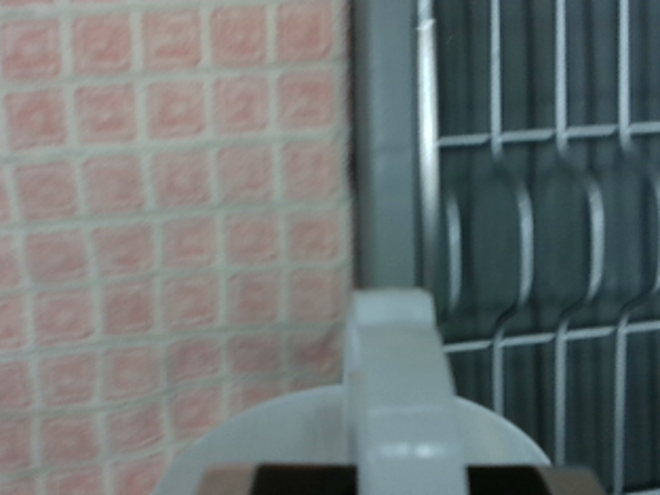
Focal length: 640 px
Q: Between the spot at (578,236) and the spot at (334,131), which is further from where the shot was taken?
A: The spot at (578,236)
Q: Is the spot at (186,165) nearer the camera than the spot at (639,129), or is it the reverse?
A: The spot at (186,165)
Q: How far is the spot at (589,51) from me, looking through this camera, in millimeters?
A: About 311 mm
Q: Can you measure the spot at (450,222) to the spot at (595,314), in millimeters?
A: About 89 mm
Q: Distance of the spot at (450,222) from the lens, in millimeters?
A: About 308 mm
